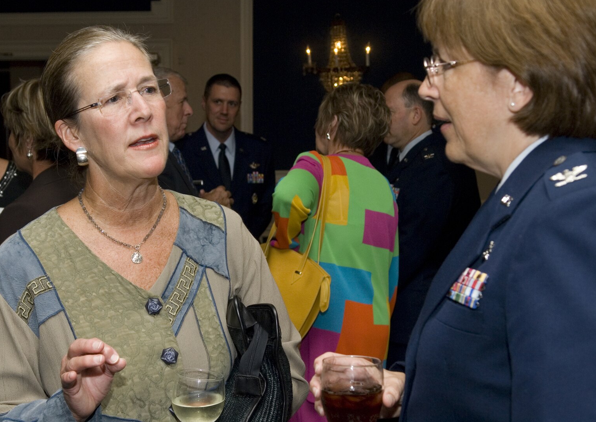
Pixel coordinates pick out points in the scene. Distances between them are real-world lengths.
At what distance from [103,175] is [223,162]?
12.2ft

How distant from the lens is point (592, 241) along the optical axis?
87 centimetres

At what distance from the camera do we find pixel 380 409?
1279mm

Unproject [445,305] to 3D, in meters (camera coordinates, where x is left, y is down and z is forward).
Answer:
(-0.23, 0.15, 1.09)

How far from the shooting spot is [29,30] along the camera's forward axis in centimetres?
742

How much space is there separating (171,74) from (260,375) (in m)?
3.00

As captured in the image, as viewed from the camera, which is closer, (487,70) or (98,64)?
(487,70)

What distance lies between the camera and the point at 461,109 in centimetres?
113

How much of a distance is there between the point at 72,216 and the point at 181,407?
551 mm

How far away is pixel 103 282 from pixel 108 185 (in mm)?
232

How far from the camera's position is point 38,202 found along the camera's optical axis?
6.48 feet

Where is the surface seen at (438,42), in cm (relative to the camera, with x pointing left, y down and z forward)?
(-22, -27, 114)

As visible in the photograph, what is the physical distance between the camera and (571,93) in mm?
1016

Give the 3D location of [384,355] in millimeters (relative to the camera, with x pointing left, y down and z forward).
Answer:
(-372, 623, 3023)

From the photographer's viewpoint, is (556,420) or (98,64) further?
(98,64)

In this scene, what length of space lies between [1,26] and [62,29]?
2.19ft

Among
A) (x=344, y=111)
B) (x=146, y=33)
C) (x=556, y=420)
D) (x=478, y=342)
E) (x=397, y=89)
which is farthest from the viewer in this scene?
(x=146, y=33)

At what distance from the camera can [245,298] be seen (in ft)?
5.18

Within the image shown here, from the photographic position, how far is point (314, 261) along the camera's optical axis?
2865 millimetres

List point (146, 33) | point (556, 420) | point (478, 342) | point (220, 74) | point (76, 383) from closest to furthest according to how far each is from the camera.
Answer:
1. point (556, 420)
2. point (478, 342)
3. point (76, 383)
4. point (220, 74)
5. point (146, 33)

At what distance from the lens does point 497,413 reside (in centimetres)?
100

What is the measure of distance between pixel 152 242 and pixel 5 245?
0.31 m
